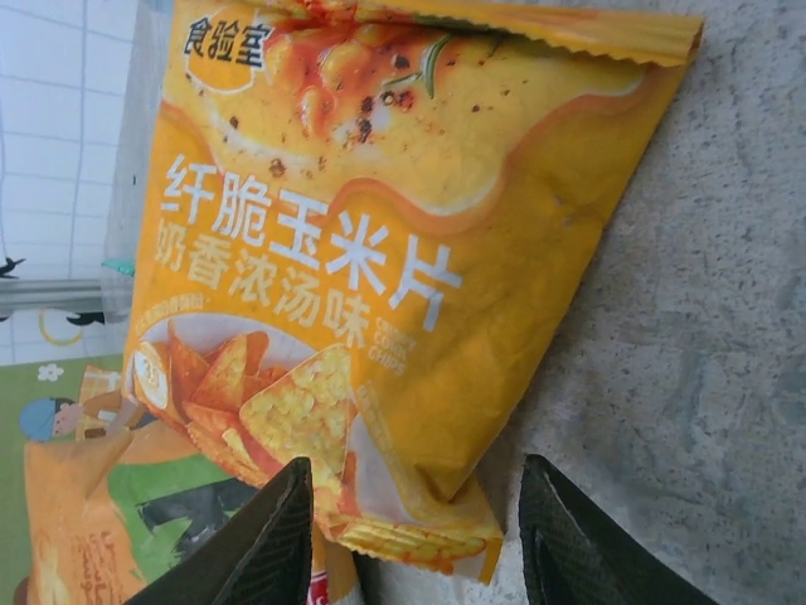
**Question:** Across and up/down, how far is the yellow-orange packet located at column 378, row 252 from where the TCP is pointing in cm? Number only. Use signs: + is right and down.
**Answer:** (-0.8, -3.8)

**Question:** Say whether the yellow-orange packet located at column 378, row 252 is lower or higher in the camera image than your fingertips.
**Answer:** higher

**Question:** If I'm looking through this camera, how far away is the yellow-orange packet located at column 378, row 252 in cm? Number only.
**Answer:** 10.1

